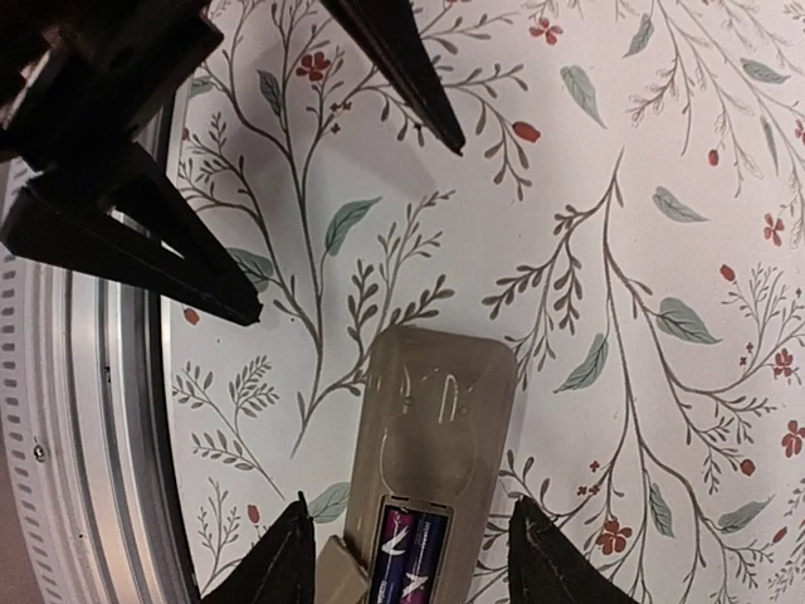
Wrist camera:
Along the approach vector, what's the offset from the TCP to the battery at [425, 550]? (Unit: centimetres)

1.8 centimetres

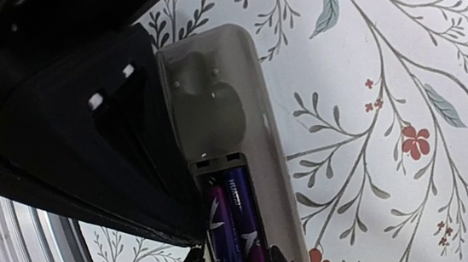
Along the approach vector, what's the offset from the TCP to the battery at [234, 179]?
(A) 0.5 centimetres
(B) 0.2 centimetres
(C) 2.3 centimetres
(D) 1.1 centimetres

C

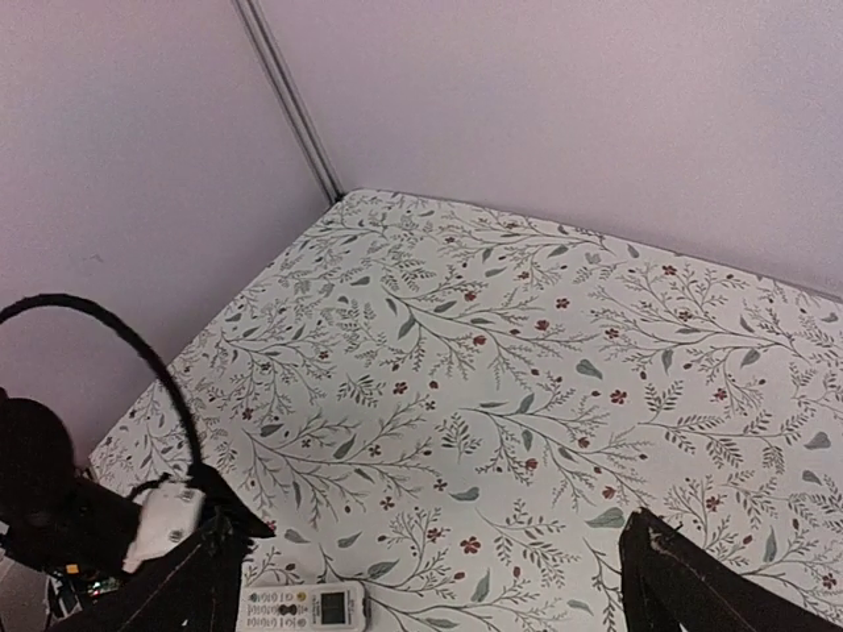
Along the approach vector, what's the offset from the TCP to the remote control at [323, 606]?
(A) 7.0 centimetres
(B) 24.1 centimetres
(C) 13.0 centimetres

C

